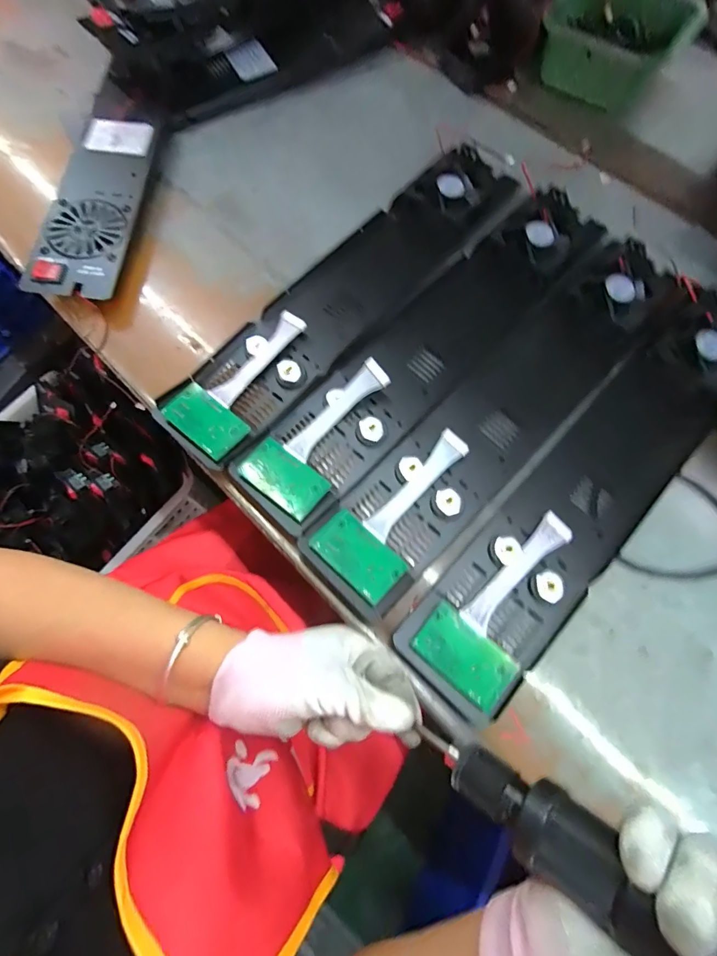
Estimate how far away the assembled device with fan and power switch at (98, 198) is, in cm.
51.5
